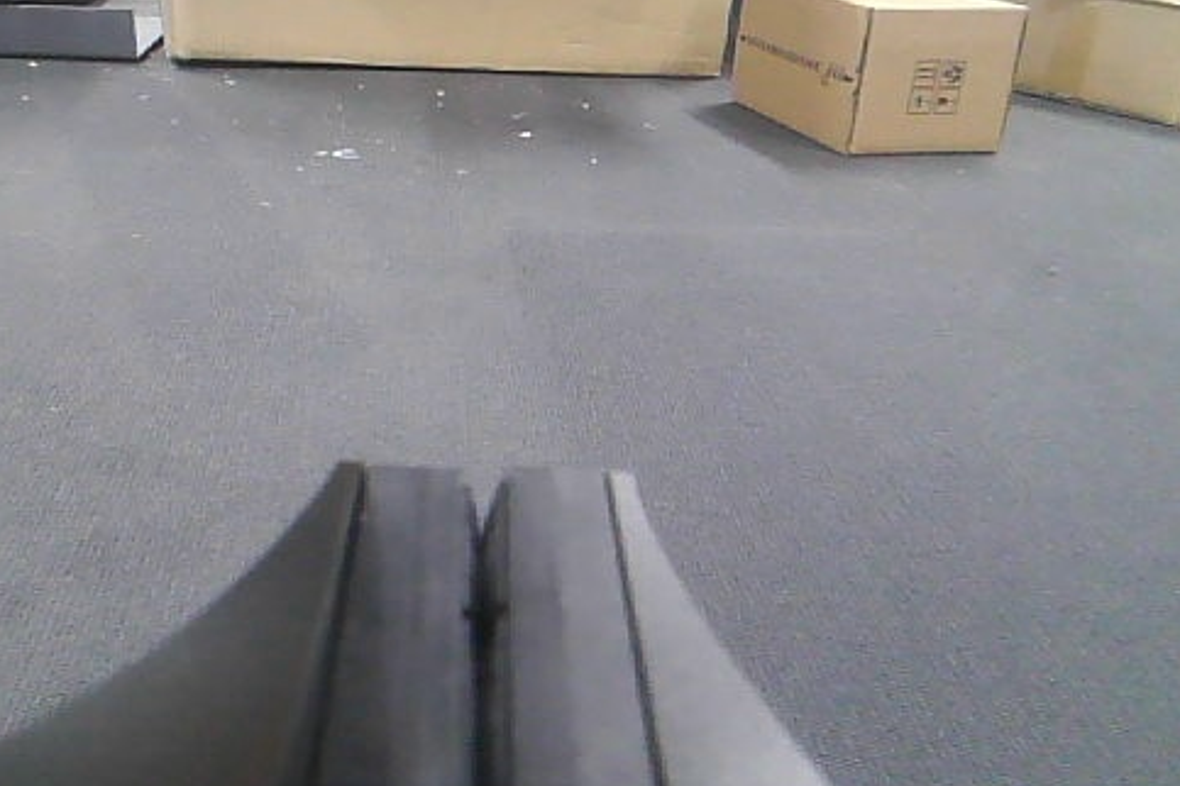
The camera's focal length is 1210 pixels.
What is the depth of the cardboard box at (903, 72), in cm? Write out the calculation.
Physical size ≈ 18.8 cm
Edges: (737, 41), (1009, 92)
Size in pixels = sqrt((1009 - 737)^2 + (92 - 41)^2) = 277 px
Depth = focal length * physical size / size in pixels = 1210 * 18.8 / 277 = 82.1 cm
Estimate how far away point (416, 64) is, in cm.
93.5
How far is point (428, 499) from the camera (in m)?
0.110
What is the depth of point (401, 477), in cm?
11.3
